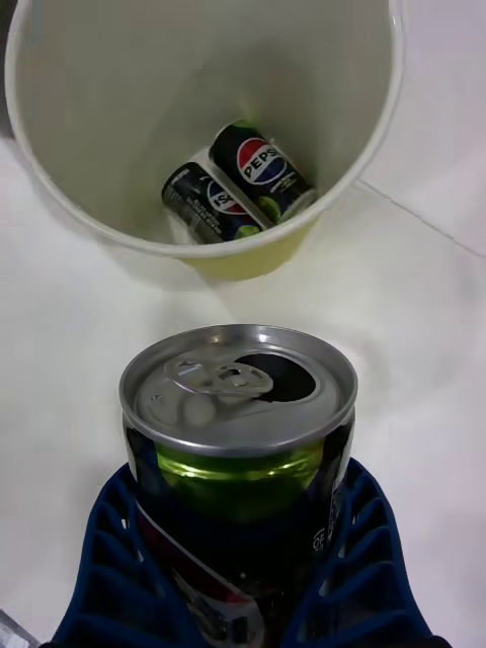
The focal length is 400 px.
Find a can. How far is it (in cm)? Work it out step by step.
Position in the image: (257, 167)
Endpoints: (242, 190), (280, 153)
Span in pixels = sqrt((280 - 242)^2 + (190 - 153)^2) = 53 px
Physical span ≈ 4.7 cm
Distance = focal length * physical span / span in pixels = 400 * 4.7 / 53 = 35.5 cm
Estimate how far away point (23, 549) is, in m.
0.409
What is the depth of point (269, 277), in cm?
41.9
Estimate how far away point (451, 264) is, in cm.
40.1
